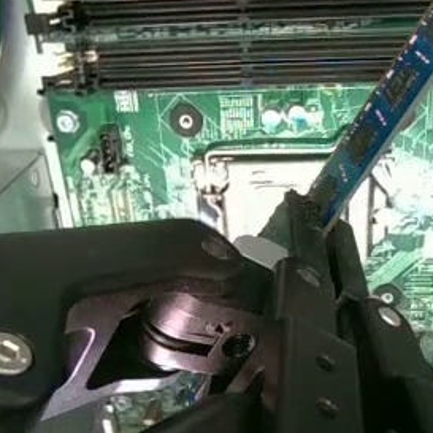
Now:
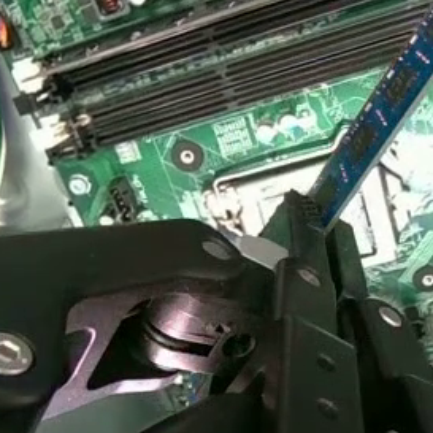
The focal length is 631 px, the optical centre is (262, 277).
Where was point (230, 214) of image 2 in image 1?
[214, 189]
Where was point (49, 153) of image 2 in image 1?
[45, 81]
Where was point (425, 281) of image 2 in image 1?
[384, 298]
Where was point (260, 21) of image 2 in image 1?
[296, 6]
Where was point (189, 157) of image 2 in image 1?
[187, 122]
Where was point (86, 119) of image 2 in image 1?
[93, 57]
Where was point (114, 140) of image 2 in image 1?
[116, 85]
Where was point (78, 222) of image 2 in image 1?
[54, 161]
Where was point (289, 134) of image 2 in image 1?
[293, 124]
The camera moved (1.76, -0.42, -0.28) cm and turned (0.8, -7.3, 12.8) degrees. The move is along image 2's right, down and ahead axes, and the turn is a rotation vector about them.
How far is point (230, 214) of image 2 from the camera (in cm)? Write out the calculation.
Same point in image 1: (214, 189)
Lens distortion: small
Without the rotation = (214, 189) rotated by (-0.8, 7.3, -12.8) degrees = (277, 202)
Parallax in x = 277 - 230 = 47 px
Pixels from centre = 277 - 262 = 15 px
Depth = (focal length * move right - pixels from centre * move ahead) / parallax = (631 * 1.76 - 15 * (-0.28)) / 47 = (1110.56 - (-4.2)) / 47 = 1114.76 / 47 = 23.7 cm
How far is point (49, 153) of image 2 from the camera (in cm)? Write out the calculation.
Same point in image 1: (45, 81)
Lens distortion: small
Without the rotation = (45, 81) rotated by (-0.8, 7.3, -12.8) degrees = (97, 140)
Parallax in x = 97 - 49 = 48 px
Pixels from centre = 97 - 262 = -165 px
Depth = (focal length * move right - pixels from centre * move ahead) / parallax = (631 * 1.76 - (-165) * (-0.28)) / 48 = (1110.56 - 46.2) / 48 = 1064.36 / 48 = 22.2 cm
